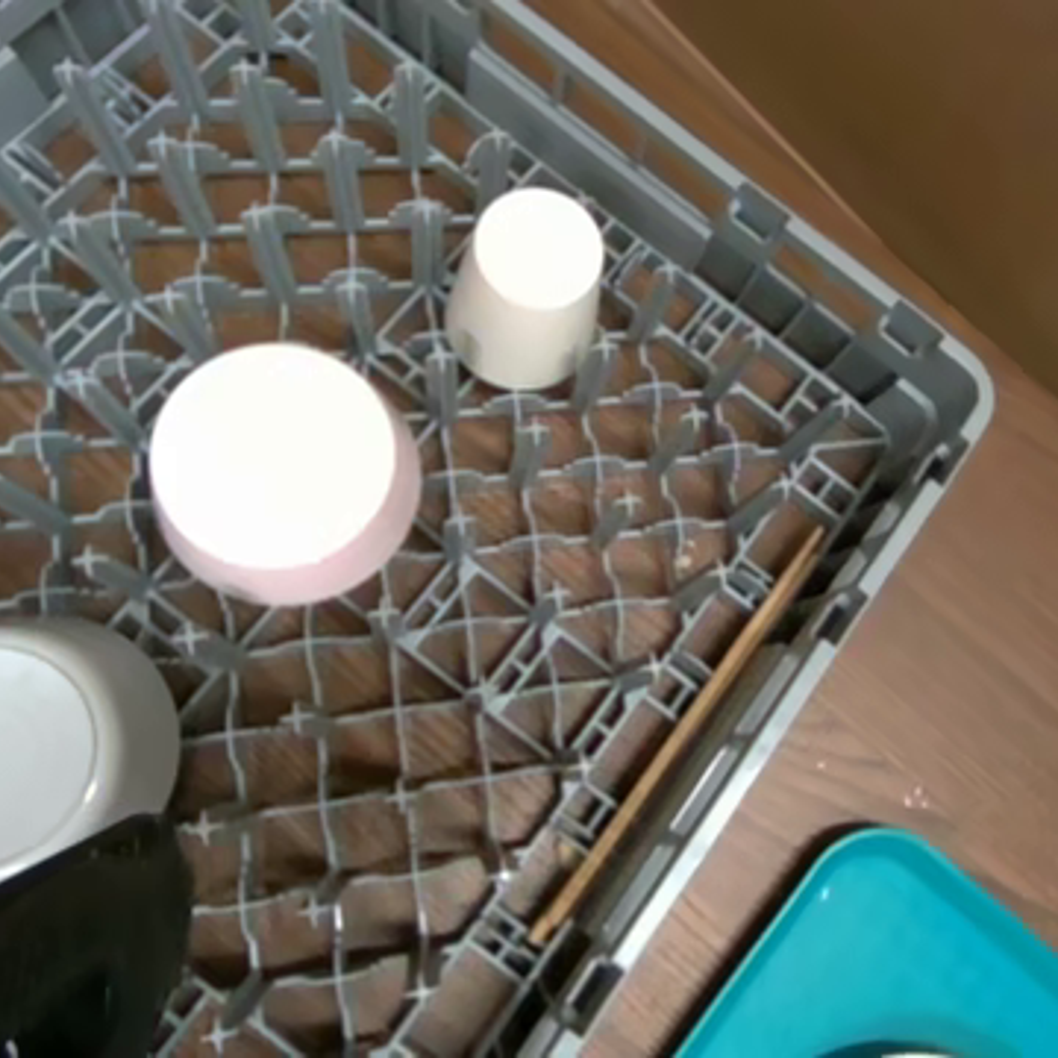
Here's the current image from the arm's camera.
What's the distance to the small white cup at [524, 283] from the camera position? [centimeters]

41.8 cm

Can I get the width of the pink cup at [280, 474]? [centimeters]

11.2 cm

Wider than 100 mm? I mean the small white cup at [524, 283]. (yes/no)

No

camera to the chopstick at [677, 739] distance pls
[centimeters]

47.9 cm

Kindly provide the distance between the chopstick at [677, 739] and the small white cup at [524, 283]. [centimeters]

23.1 cm

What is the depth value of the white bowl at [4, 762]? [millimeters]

350 mm

